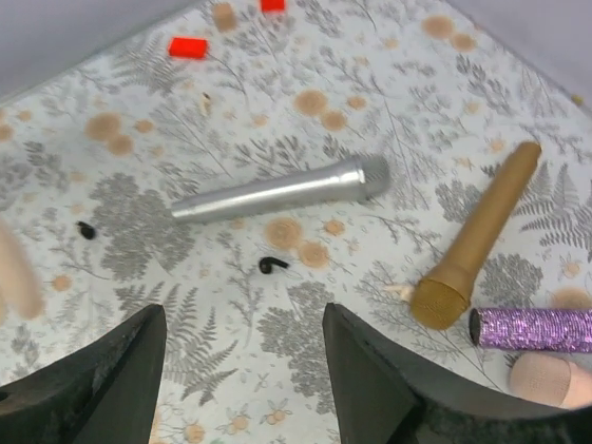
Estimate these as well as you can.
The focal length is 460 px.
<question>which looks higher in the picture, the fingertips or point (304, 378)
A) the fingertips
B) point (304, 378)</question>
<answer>A) the fingertips</answer>
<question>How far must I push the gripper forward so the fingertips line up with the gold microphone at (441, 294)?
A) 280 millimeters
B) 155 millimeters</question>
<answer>B) 155 millimeters</answer>
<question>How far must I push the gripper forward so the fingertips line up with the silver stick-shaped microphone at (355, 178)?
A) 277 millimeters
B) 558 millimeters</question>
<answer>A) 277 millimeters</answer>
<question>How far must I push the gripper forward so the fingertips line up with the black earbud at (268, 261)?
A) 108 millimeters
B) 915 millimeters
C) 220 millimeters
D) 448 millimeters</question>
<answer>C) 220 millimeters</answer>
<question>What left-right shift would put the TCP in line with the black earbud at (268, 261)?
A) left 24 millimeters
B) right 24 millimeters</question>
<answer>B) right 24 millimeters</answer>
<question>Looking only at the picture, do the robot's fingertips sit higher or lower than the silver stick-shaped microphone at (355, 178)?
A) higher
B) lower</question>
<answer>B) lower</answer>
